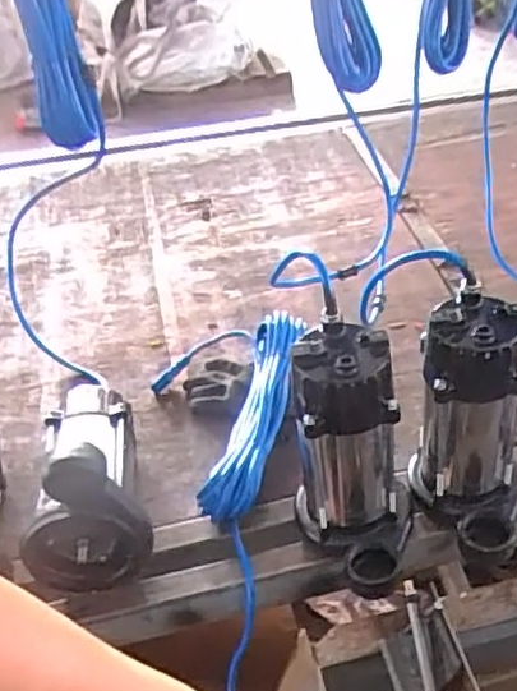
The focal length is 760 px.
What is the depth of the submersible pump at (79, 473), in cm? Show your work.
Edges: (103, 382), (61, 593)
Physical span ≈ 22.7 cm
Span in pixels = sqrt((103 - 61)^2 + (593 - 382)^2) = 215 px
Depth = focal length * physical span / span in pixels = 760 * 22.7 / 215 = 80.2 cm
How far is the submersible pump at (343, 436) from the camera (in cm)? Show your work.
Edges: (347, 321), (356, 591)
Physical span ≈ 25.7 cm
Span in pixels = sqrt((356 - 347)^2 + (591 - 321)^2) = 270 px
Depth = focal length * physical span / span in pixels = 760 * 25.7 / 270 = 72.3 cm
